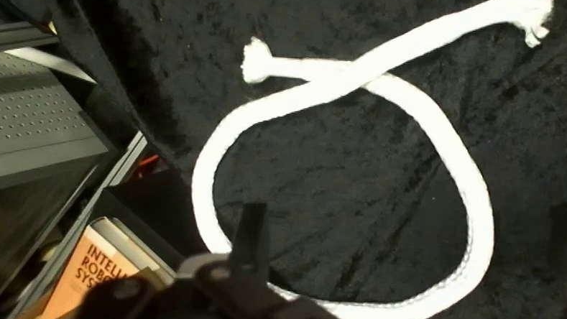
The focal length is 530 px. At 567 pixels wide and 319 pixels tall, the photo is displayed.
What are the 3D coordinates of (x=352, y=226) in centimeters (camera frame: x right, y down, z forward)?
(4.2, 4.1, 31.9)

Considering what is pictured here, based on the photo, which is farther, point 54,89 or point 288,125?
point 54,89

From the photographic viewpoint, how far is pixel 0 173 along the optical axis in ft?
3.538

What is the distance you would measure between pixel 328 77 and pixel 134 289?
0.664ft

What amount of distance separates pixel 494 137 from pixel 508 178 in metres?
0.023

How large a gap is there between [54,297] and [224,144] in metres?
0.749

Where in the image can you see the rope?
(479, 210)

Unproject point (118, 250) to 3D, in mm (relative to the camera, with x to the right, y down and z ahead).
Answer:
(-262, 145, 864)

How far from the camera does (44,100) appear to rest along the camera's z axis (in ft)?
4.332

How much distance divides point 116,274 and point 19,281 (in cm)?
100.1

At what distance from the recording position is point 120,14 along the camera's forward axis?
36.2 cm

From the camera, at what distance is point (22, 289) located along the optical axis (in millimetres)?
1704

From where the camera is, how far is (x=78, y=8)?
343 mm

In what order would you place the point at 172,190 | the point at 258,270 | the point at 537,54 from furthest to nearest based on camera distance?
the point at 172,190 → the point at 537,54 → the point at 258,270

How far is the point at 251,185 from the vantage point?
1.126 feet

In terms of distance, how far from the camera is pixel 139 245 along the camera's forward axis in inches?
34.71

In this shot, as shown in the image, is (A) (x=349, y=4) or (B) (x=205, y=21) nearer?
(A) (x=349, y=4)

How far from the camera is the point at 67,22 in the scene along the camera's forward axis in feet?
1.223
